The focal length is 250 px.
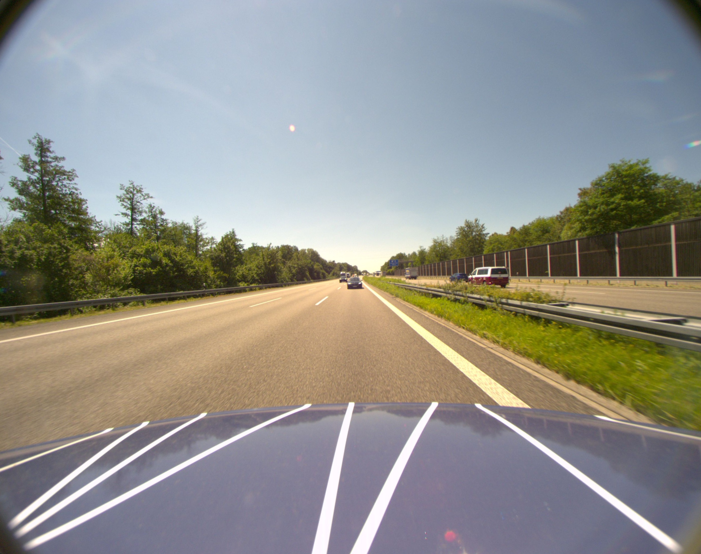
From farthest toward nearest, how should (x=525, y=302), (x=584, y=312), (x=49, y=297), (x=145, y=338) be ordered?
(x=49, y=297)
(x=145, y=338)
(x=525, y=302)
(x=584, y=312)

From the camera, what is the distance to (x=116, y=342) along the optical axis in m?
6.96

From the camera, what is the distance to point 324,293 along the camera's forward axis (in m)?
23.8

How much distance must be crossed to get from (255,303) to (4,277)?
11255 millimetres

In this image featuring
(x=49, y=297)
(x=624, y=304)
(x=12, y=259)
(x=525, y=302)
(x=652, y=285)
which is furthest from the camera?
(x=652, y=285)

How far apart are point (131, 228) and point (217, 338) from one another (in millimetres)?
45608

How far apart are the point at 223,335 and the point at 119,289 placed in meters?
17.5

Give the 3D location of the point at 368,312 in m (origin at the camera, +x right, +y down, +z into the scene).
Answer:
(0.74, 1.47, 11.15)

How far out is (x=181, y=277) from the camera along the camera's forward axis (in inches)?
937

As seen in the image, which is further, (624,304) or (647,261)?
(647,261)

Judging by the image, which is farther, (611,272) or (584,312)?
(611,272)

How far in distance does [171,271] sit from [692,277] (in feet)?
135

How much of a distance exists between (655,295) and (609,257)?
12617 millimetres

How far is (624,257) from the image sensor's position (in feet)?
73.0

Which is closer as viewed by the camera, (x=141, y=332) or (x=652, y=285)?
(x=141, y=332)

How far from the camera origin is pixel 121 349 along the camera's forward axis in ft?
20.4

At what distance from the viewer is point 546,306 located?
19.1ft

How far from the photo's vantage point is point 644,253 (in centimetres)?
2074

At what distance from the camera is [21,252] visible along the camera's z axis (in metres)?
12.9

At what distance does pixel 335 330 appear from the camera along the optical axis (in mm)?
7538

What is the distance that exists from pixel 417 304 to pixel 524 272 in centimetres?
1285

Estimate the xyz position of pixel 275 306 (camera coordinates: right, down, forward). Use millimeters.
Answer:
(-4561, 1602, 14686)

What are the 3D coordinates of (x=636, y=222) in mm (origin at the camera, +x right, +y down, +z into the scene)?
(27684, -5527, 23917)
